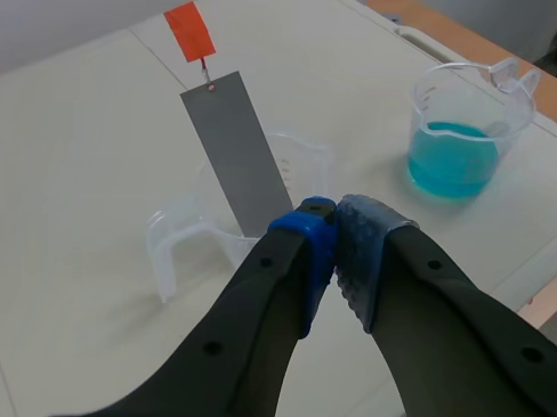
distance camera point (113, 318)
In metres, please. Roughly is fine.
Answer:
0.34 m
Give the depth of point (322, 397) relative to the camera. In metres, please. Roughly is fine.
Answer:
0.30 m
camera to point (497, 74) distance pls
In metres, please. Roughly is fine.
Answer:
0.36 m
Is point (411, 237) more than 0.1 m from where the picture was taken? True or false?
Answer:
false
Distance, point (322, 397) to point (411, 237) (metres)? Roughly is fine.
Answer:
0.25 m
Which has the lower depth value, point (501, 144) or point (48, 155)?
Answer:
point (501, 144)
